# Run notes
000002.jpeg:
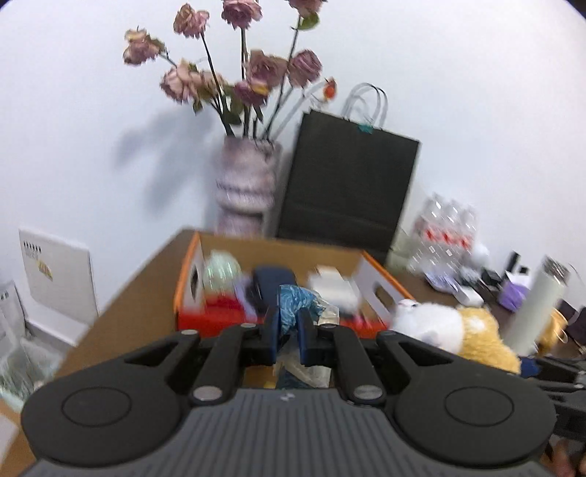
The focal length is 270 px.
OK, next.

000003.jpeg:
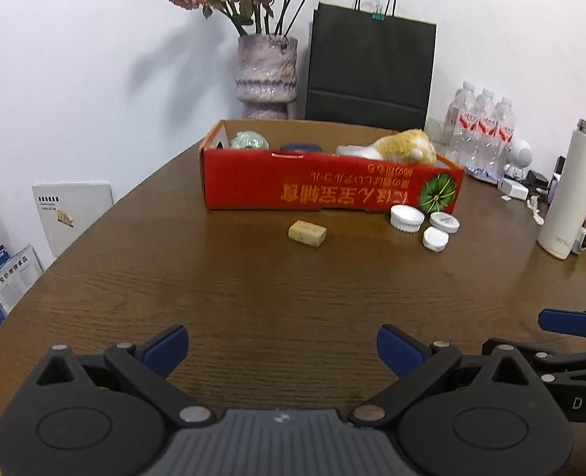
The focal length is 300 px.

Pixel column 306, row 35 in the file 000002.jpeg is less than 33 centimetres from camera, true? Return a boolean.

false

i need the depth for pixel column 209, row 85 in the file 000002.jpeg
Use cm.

Somewhere near 42 centimetres.

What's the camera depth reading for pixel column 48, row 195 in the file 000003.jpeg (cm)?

Depth: 81 centimetres.

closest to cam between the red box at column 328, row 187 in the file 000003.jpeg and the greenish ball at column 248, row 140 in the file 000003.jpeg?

The red box is the nearer one.

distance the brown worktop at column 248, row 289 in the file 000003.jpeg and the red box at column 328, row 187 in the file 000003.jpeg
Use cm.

Estimated: 15 centimetres.

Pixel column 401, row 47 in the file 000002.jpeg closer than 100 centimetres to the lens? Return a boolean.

true

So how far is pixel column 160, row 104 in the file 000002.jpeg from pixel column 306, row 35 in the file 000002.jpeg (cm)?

39 centimetres

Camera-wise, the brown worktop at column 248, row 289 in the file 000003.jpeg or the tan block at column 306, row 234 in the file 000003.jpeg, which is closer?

The brown worktop is closer to the camera.

